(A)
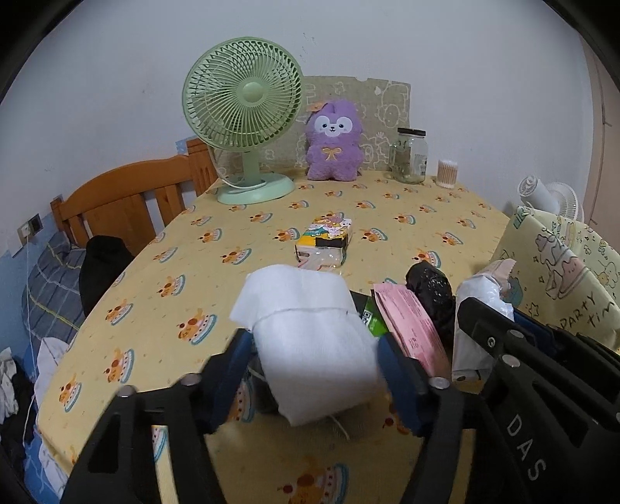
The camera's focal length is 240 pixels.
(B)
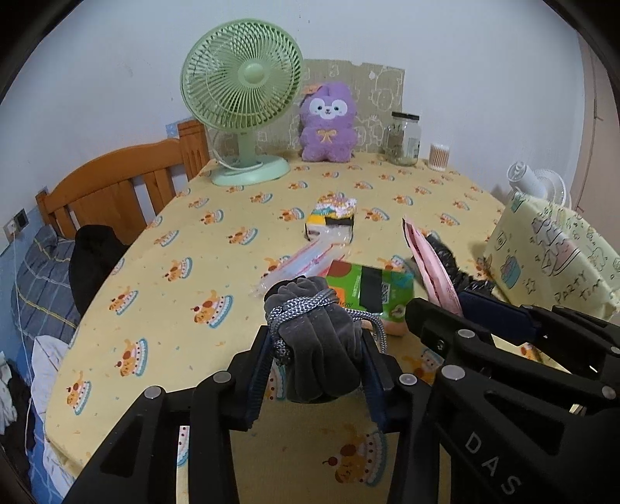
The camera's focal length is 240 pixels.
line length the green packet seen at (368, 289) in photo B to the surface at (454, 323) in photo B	9.7 centimetres
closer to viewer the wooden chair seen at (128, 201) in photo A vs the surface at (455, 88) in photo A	the surface at (455, 88) in photo A
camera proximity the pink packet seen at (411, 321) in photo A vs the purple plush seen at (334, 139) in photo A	the pink packet
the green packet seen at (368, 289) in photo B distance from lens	18.1 centimetres
